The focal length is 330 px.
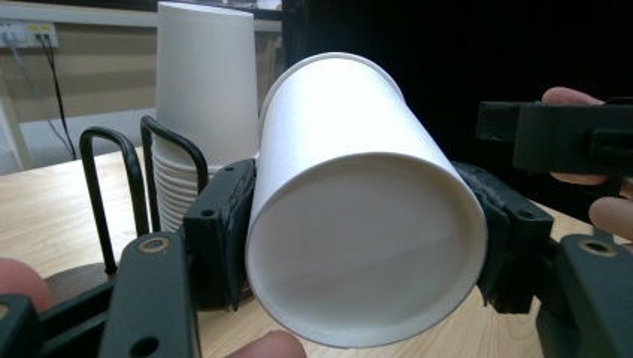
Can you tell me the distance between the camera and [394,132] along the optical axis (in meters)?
0.069

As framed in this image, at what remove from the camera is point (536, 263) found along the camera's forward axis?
0.219 feet

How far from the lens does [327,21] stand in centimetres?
127.9

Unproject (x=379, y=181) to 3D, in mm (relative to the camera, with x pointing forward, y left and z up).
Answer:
(64, -12, 0)

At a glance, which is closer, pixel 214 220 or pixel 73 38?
pixel 214 220

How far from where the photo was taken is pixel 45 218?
30.0 centimetres

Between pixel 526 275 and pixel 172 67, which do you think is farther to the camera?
pixel 172 67

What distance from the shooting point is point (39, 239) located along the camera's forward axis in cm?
27.7

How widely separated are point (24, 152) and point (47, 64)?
0.372 m

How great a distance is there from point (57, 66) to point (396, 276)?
1.537 m

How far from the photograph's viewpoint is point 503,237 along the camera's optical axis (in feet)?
0.223

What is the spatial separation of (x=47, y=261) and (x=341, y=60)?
28.7 centimetres

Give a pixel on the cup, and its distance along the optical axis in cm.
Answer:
(359,224), 6.8 cm

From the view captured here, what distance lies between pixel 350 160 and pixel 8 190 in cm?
42.0

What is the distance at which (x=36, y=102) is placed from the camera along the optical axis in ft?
3.853

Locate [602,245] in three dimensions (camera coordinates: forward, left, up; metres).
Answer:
(0.060, -0.053, -0.012)

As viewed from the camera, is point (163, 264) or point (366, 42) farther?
point (366, 42)

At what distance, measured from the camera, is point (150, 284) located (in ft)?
0.183
